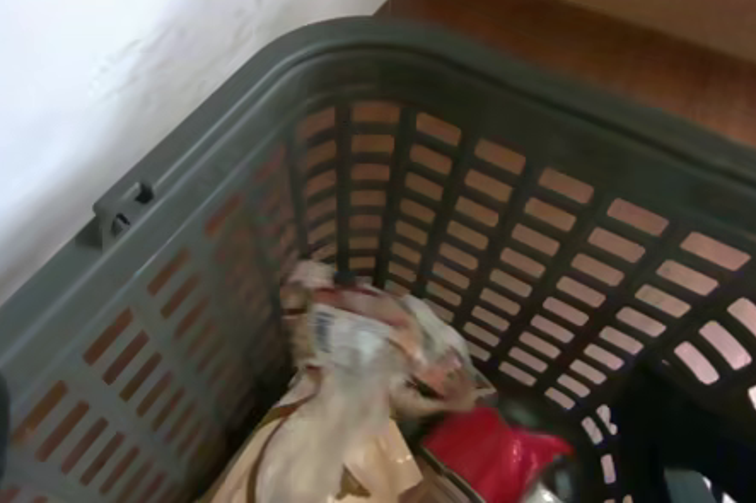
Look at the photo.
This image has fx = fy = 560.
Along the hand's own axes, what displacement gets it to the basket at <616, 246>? Right by 14.1 cm, then down by 7.1 cm, then forward by 16.6 cm
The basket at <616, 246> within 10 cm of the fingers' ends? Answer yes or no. No
